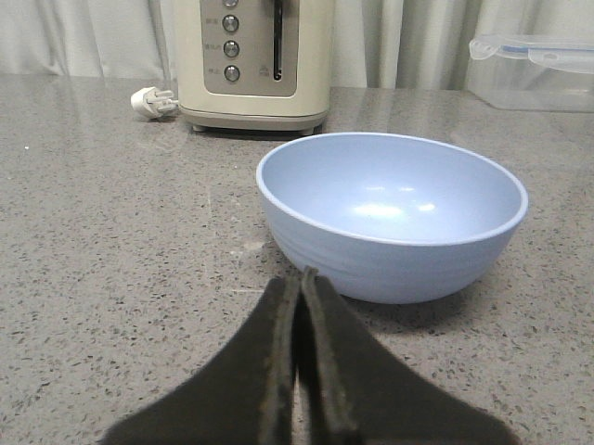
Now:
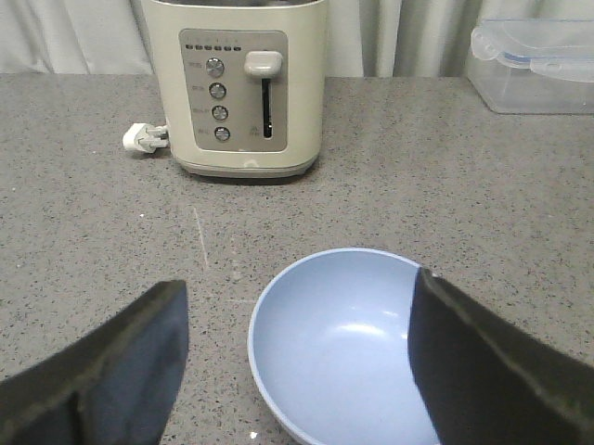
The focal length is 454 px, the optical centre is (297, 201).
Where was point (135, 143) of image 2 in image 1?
[143, 101]
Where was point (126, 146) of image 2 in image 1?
[134, 104]
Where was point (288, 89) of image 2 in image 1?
[299, 24]
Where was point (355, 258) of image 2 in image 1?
[369, 144]
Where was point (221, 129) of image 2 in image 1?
[231, 68]
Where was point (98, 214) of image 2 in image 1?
[99, 150]
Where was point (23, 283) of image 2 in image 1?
[11, 188]
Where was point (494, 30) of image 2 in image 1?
[490, 38]
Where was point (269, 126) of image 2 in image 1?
[279, 66]
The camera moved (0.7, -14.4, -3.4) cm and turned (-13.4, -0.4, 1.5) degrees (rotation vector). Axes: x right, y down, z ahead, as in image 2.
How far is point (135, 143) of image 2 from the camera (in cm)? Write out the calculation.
In image 1: (143, 101)
Lens distortion: small
With the camera's turn undone = (143, 101) rotated by (13.4, 0.4, -1.5) degrees = (130, -14)
Parallax in y = -14 - 143 = -157 px
Pixels from centre = -14 - 201 = -215 px
Depth = (focal length * move down - pixels from centre * move ahead) / parallax = (454 * (-14.4) - (-215) * (-3.4)) / (-157) = (-6537.6 - 731) / (-157) = -7268.6 / (-157) = 46.3 cm
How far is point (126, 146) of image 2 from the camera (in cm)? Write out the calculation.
In image 1: (134, 104)
Lens distortion: small
With the camera's turn undone = (134, 104) rotated by (13.4, 0.4, -1.5) degrees = (120, -10)
Parallax in y = -10 - 146 = -156 px
Pixels from centre = -10 - 201 = -211 px
Depth = (focal length * move down - pixels from centre * move ahead) / parallax = (454 * (-14.4) - (-211) * (-3.4)) / (-156) = (-6537.6 - 717.4) / (-156) = -7255 / (-156) = 46.5 cm
